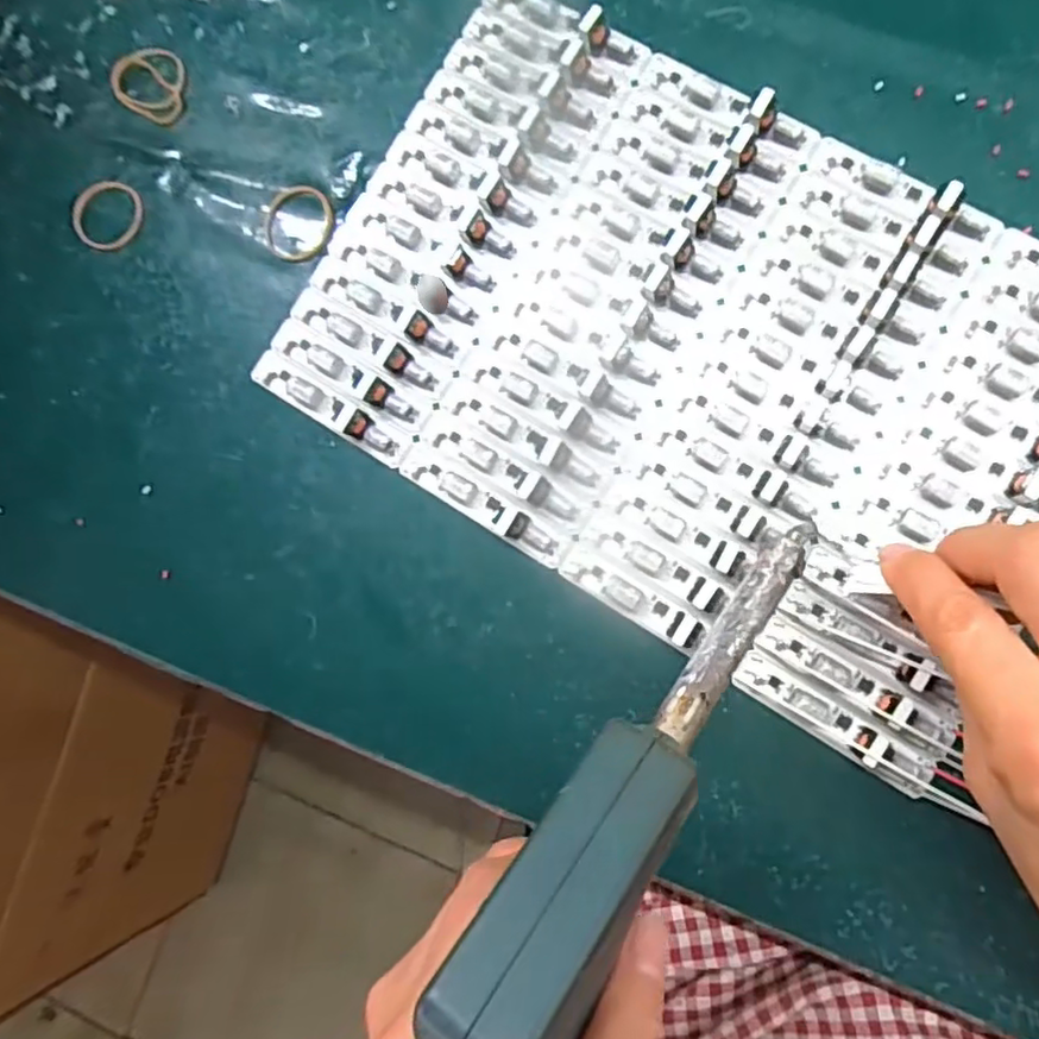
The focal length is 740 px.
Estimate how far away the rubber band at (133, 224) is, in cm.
32.1
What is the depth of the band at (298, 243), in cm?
30.6
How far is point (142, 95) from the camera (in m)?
0.321
